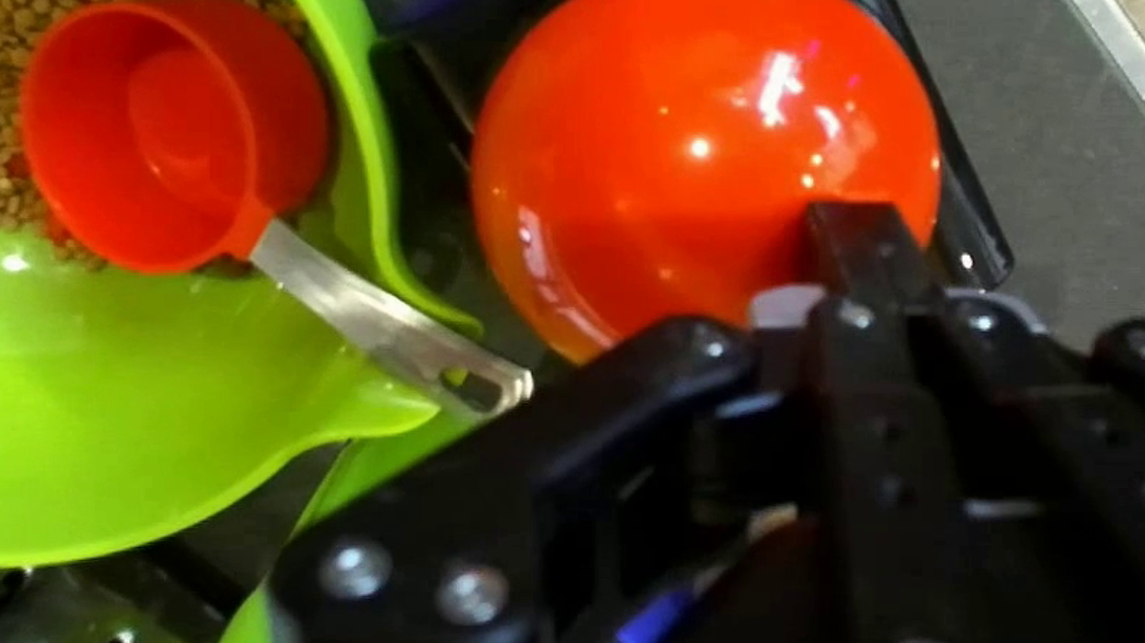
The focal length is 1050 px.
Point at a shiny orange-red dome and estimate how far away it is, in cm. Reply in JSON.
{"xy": [683, 122], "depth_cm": 16.8}
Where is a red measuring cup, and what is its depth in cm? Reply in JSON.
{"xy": [180, 131], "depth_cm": 27.8}
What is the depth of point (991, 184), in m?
0.30
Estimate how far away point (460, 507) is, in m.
0.09
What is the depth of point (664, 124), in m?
0.17
